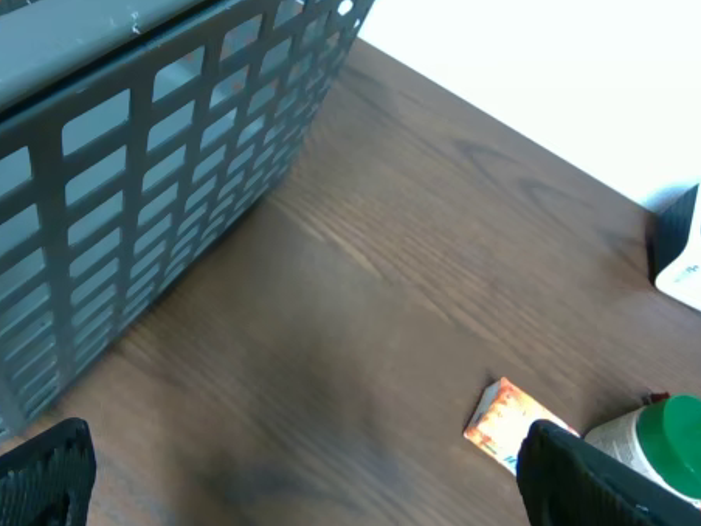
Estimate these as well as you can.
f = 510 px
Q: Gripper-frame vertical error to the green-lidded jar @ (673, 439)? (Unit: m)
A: It's 0.173 m down in the gripper's frame.
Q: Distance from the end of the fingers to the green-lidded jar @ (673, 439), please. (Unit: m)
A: Around 0.347 m, I'd say.
